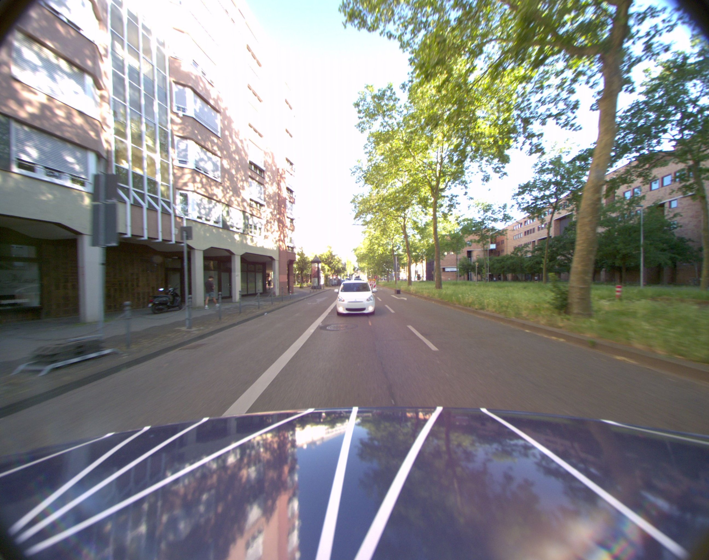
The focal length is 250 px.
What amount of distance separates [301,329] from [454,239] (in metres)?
45.5

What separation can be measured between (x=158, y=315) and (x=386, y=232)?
28.0 metres

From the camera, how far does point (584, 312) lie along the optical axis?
6945mm

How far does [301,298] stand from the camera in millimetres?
20809

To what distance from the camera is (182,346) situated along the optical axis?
6.35 meters

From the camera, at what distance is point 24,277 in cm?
893

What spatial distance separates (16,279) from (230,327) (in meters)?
7.71

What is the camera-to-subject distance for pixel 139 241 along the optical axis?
33.8 ft

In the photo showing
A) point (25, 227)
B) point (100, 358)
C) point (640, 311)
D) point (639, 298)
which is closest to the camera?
point (100, 358)

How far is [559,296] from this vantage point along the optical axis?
24.4 feet

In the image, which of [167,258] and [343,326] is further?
[167,258]

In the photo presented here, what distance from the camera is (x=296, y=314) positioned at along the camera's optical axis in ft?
39.7

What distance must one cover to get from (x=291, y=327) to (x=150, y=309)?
22.6 feet

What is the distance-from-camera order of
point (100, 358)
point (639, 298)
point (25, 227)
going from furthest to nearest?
point (639, 298)
point (25, 227)
point (100, 358)

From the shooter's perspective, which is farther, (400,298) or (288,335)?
(400,298)

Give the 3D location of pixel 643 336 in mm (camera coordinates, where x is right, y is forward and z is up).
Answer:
(6059, 5246, -1124)

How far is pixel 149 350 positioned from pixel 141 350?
20 cm

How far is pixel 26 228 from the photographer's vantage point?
8053 mm

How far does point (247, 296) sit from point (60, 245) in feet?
40.7

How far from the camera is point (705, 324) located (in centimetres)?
562

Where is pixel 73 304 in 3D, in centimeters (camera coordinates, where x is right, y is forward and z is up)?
(-1158, 1021, -90)

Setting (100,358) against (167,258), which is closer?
(100,358)

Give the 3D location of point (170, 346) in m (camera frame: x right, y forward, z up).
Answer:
(-4.66, 6.27, -1.60)
